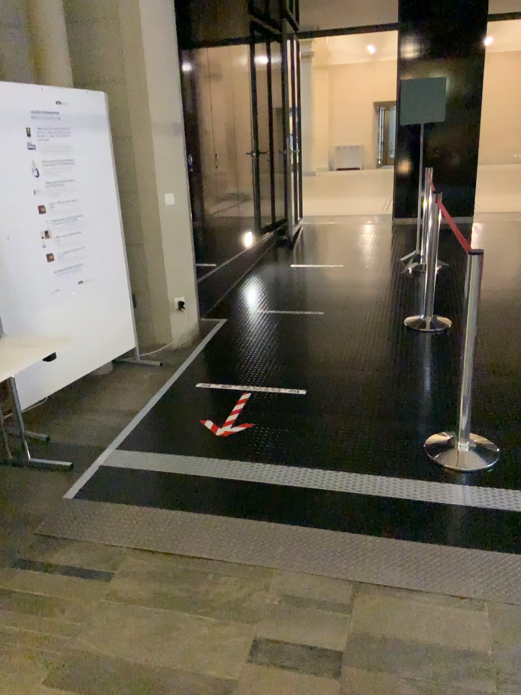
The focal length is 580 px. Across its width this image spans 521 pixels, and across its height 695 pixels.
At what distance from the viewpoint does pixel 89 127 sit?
3748mm

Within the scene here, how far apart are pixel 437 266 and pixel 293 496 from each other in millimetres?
2526

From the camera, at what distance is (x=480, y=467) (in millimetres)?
2719

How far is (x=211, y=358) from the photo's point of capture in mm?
4262

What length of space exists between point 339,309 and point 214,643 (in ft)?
11.2

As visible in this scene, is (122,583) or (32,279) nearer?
(122,583)

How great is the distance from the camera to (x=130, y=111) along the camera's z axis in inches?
164

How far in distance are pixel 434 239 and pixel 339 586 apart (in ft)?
9.77

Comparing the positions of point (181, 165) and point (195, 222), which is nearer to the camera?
point (181, 165)

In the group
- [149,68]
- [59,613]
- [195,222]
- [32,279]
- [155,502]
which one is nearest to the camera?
[59,613]

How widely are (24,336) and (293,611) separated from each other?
2.07 meters

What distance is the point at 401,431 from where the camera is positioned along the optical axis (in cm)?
308

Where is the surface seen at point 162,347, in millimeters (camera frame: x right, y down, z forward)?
(-791, 63, 4734)

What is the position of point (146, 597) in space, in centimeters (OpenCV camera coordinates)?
(-41, 94, 210)

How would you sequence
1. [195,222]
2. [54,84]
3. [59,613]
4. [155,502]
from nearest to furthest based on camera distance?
[59,613] → [155,502] → [54,84] → [195,222]

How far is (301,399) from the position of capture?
3.45 m

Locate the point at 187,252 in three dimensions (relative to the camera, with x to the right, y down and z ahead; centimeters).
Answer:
(-59, -72, 475)

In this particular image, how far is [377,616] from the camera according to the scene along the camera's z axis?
197cm

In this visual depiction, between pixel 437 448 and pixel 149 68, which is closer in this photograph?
pixel 437 448

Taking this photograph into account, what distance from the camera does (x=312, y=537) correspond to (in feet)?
7.77

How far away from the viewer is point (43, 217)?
3396 mm

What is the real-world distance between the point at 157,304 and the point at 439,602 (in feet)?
10.7

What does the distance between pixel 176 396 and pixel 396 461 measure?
1459 millimetres
